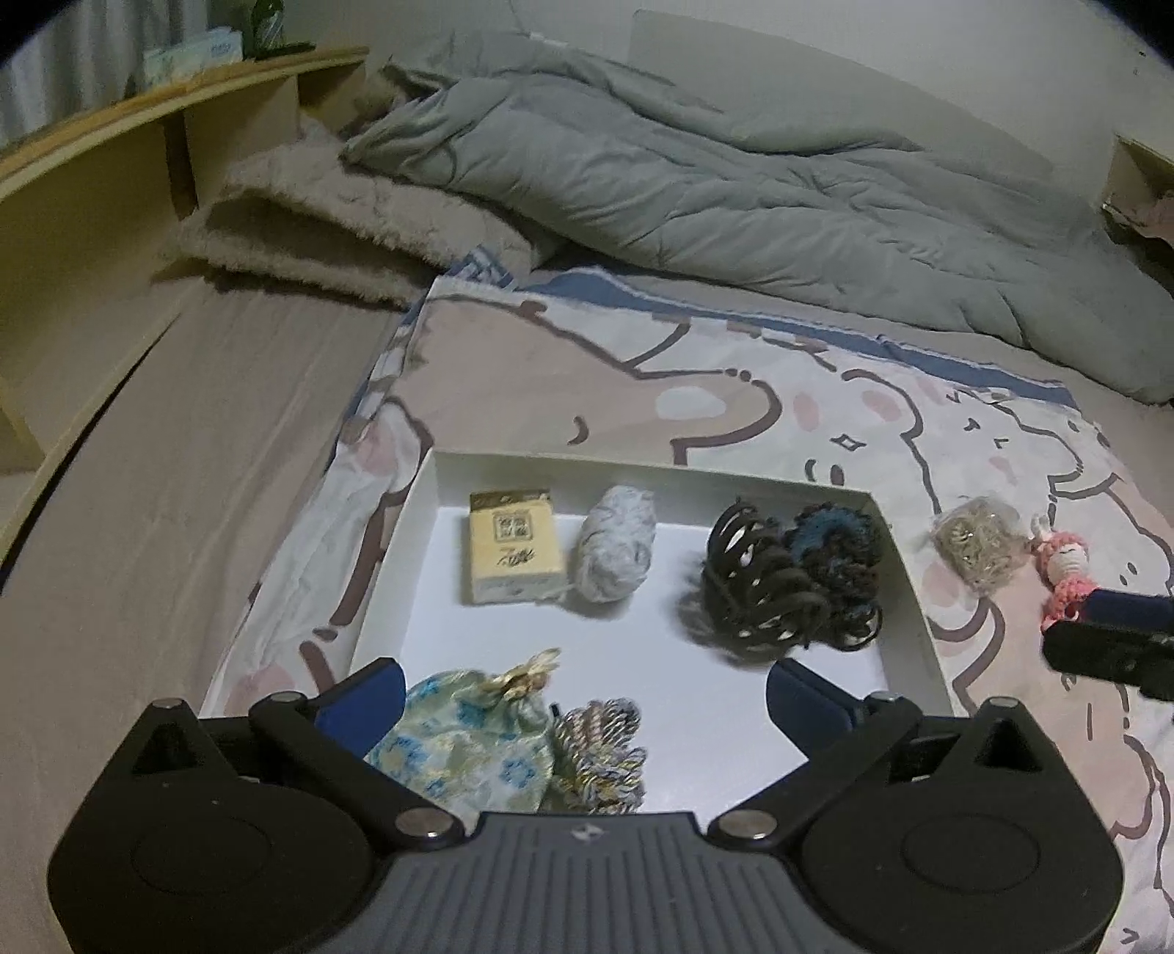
Find the depth of the cartoon-print quilt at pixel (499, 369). (in cm) Use a full sentence. The depth of the cartoon-print quilt is 46.7 centimetres.
Estimate the yellow box's real width, not how big it looks in the image. (in cm) Use a full sentence. In reality, the yellow box is 5.3 centimetres wide.
